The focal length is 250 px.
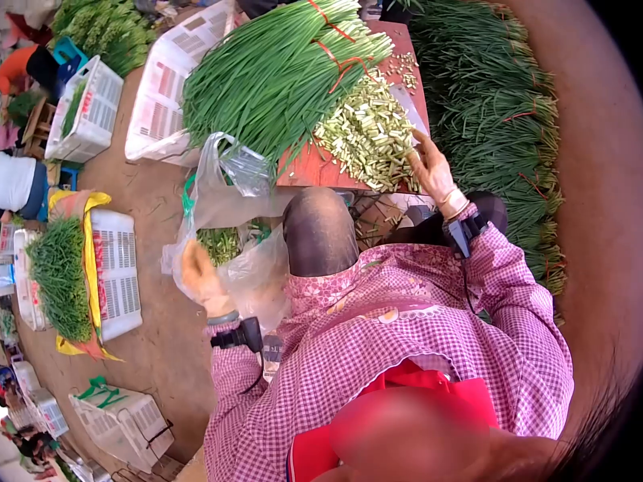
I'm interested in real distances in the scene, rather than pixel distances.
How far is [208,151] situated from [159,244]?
0.800m

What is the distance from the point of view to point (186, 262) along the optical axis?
0.419 metres

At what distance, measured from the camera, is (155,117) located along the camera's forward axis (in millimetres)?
755

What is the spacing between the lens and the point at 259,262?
25.26 inches

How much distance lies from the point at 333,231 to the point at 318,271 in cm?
7.3

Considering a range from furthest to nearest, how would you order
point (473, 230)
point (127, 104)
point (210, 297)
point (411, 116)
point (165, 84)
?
point (127, 104) > point (165, 84) > point (411, 116) > point (210, 297) > point (473, 230)

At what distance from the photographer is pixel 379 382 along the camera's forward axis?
0.202 metres

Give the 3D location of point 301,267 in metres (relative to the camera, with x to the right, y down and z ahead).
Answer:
(-0.034, 0.047, 0.432)

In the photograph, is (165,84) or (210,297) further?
(165,84)

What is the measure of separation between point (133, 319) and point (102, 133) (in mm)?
1049

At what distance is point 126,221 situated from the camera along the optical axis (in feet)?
3.101

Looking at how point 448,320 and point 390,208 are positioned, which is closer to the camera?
point 448,320

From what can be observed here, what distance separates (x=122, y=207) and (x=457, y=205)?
56.51 inches

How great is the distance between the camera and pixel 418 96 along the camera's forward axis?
545mm

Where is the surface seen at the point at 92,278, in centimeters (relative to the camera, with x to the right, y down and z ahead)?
(-89.1, 16.1, 65.1)

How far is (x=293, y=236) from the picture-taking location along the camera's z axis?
0.435m

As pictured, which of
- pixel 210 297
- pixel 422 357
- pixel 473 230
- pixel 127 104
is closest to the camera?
pixel 422 357

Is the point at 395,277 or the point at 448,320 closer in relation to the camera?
the point at 448,320

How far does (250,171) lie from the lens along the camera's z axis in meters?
0.569

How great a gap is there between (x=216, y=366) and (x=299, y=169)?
46.1 centimetres

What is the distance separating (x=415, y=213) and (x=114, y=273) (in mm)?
1288

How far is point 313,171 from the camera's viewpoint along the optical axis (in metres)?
0.565

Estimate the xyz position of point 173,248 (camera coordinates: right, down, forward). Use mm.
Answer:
(-368, 20, 542)
